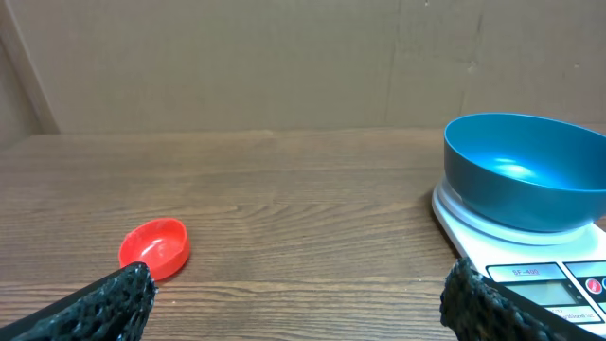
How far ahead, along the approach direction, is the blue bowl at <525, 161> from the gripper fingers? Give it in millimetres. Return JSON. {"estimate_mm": 271}
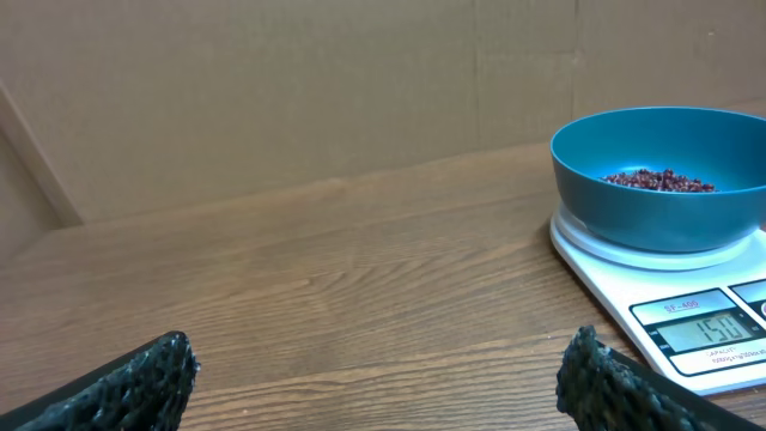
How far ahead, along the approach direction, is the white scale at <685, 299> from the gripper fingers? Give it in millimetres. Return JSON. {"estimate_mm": 147}
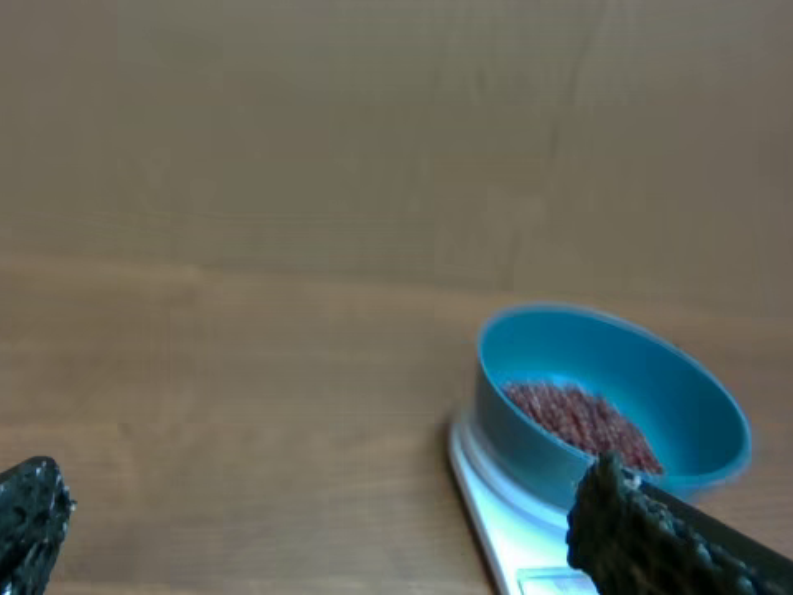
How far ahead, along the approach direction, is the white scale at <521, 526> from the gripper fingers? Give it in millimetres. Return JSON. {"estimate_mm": 171}
